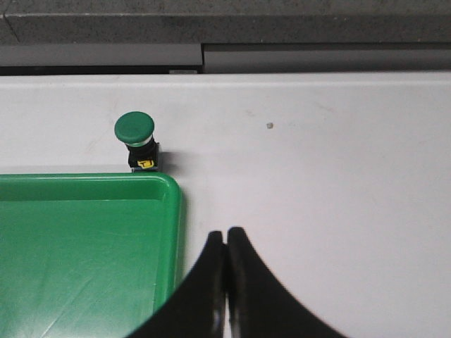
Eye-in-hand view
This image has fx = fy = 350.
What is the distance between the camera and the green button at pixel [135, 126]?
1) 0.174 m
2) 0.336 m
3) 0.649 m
2)
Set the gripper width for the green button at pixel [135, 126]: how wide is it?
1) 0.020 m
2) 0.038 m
2)
